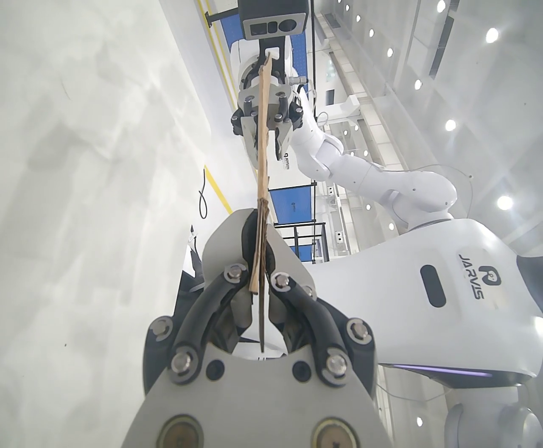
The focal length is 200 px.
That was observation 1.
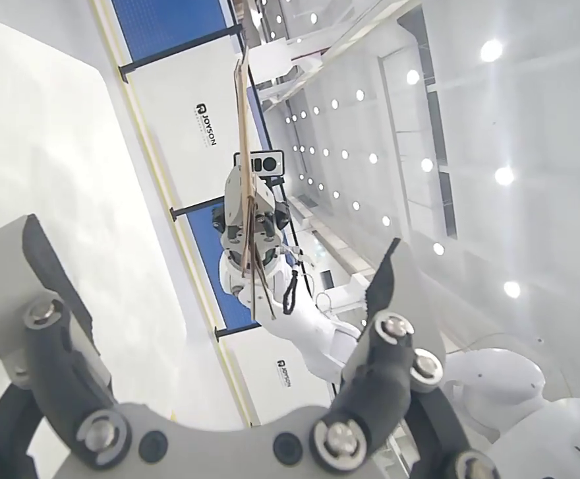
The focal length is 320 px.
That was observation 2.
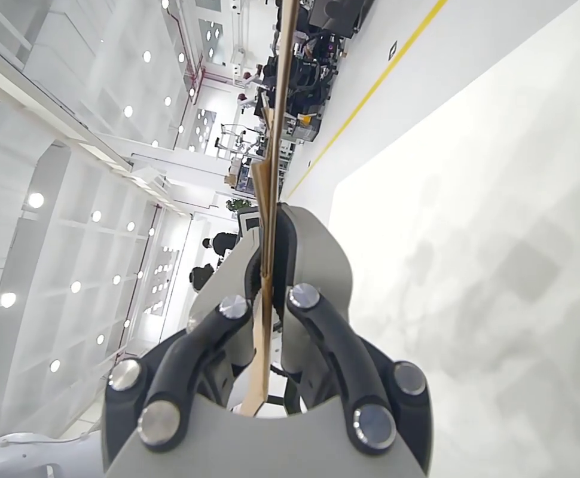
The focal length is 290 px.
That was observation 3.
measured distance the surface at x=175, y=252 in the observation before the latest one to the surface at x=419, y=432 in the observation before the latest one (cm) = 307.9
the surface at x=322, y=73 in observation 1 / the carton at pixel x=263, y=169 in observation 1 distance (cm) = 704.9
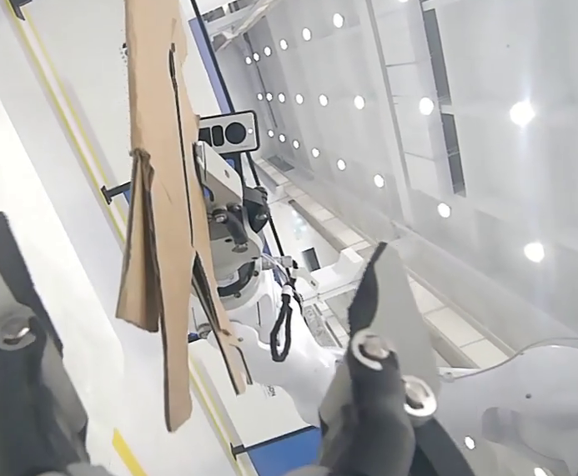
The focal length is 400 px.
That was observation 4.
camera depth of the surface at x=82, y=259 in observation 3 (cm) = 557.8
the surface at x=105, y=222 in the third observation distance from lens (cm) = 619.3
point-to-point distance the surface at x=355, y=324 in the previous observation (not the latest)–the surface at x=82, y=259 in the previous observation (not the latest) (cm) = 671.1
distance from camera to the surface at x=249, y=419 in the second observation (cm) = 399.0
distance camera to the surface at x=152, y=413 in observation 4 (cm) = 229.0
